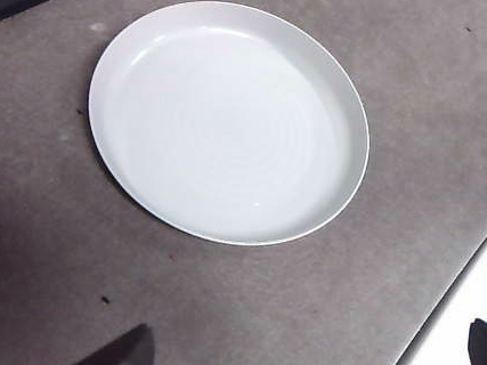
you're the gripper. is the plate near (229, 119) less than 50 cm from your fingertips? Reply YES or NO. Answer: YES.
